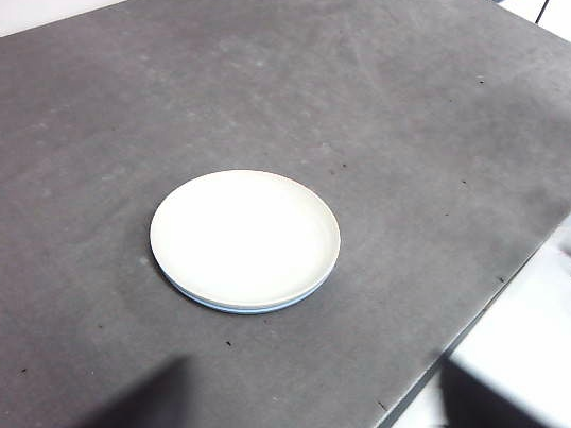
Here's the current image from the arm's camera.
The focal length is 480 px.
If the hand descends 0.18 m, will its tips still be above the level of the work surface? yes
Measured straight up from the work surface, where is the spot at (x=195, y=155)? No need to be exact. 0.00 m
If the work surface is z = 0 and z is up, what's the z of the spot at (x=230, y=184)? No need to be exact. 0.02 m
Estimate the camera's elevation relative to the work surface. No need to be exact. 0.44 m
